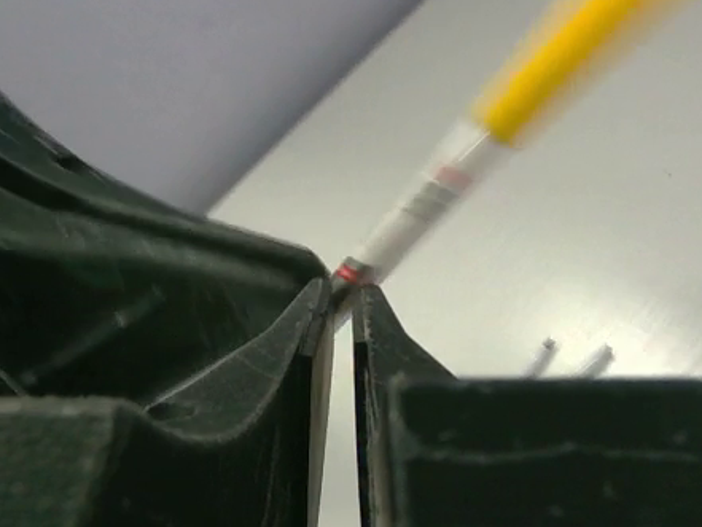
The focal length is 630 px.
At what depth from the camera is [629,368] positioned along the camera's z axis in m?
0.36

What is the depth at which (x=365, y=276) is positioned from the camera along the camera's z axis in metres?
0.15

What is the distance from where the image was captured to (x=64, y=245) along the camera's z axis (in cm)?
15.4

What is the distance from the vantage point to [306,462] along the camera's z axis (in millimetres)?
111

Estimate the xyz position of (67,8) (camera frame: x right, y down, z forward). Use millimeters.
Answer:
(-284, -255, 615)

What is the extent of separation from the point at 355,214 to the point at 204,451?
0.54 m

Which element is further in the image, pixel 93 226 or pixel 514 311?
pixel 514 311

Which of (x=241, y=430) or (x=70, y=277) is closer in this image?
(x=241, y=430)

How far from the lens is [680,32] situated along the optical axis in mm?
491

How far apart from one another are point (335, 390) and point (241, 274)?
1.067 feet

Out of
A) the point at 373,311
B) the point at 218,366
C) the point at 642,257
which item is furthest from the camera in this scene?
the point at 642,257

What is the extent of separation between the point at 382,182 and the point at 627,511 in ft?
1.84

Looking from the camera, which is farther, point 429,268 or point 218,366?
point 429,268

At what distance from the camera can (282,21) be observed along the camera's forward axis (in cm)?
73.7

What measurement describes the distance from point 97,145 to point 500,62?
43.8 cm

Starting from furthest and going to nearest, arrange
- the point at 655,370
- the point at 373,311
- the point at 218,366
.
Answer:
the point at 655,370 > the point at 373,311 > the point at 218,366

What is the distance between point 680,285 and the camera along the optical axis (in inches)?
14.48

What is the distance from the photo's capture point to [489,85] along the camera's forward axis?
583 mm

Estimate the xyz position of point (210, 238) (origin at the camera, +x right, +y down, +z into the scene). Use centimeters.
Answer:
(-3.6, -0.7, 16.3)

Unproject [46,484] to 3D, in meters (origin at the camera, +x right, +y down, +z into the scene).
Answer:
(-0.015, 0.011, 0.032)

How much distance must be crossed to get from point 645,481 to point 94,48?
71.4 centimetres

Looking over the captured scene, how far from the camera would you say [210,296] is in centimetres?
15.6

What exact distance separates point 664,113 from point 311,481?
0.43 meters
